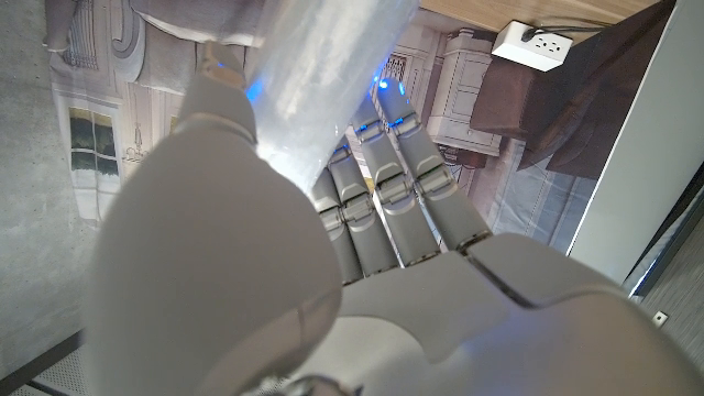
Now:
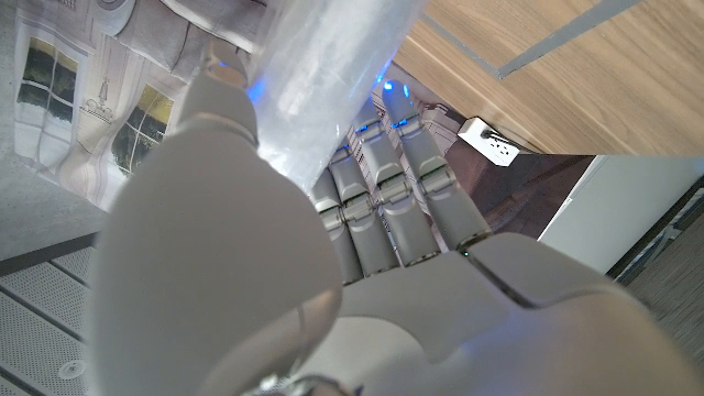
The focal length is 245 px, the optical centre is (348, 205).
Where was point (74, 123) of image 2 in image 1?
[120, 175]
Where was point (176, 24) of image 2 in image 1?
[184, 49]
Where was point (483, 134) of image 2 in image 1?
[525, 36]
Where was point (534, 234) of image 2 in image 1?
[610, 135]
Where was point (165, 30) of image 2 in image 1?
[176, 58]
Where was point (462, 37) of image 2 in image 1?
out of view
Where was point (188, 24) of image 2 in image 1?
[195, 45]
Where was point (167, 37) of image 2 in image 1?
[179, 65]
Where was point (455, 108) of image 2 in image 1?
[483, 25]
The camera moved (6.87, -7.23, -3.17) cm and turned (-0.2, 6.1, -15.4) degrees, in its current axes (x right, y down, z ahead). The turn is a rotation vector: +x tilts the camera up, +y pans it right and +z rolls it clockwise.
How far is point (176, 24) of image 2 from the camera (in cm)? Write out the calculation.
Match in image 1: (184, 49)
Lens distortion: small, but non-square pixels can throw off triangulation
Depth: about 72.2 cm
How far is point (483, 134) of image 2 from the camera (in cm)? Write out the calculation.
Match in image 1: (525, 36)
Lens distortion: small, but non-square pixels can throw off triangulation
Depth: about 61.6 cm
